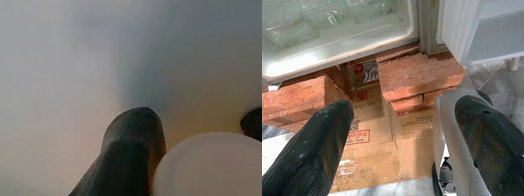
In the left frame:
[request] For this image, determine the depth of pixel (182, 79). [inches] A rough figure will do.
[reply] 4 inches
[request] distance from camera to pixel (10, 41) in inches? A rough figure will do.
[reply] 4 inches
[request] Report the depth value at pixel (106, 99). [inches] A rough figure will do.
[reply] 4 inches
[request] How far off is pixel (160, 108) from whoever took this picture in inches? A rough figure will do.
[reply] 4 inches
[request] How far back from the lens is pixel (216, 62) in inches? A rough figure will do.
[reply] 4 inches
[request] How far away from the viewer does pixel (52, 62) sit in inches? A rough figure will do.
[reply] 4 inches
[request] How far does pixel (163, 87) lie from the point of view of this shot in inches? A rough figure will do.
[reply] 4 inches
